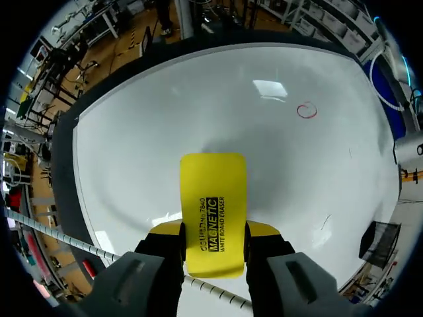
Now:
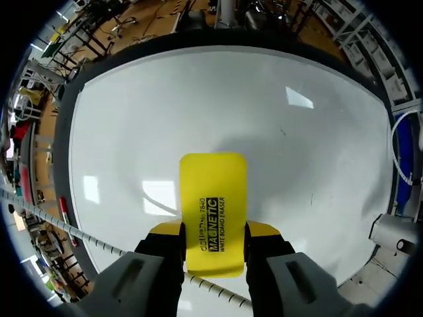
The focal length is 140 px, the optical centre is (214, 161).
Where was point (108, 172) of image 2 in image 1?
[154, 204]
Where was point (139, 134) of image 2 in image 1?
[187, 141]
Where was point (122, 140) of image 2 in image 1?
[164, 156]
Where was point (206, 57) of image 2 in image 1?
[224, 57]
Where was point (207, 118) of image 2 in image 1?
[257, 106]
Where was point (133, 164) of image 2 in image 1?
hidden
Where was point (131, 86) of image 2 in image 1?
[152, 96]
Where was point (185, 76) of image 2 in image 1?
[214, 74]
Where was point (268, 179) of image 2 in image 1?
[321, 144]
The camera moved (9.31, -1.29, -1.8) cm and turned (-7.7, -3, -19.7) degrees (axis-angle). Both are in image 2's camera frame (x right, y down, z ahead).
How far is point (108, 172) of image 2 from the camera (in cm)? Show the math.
Match in image 1: (154, 204)
Lens distortion: too large to triangulate
Depth ~ 16.9 cm
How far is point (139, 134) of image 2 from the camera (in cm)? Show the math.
Match in image 1: (187, 141)
Lens distortion: too large to triangulate
Depth ~ 16.7 cm
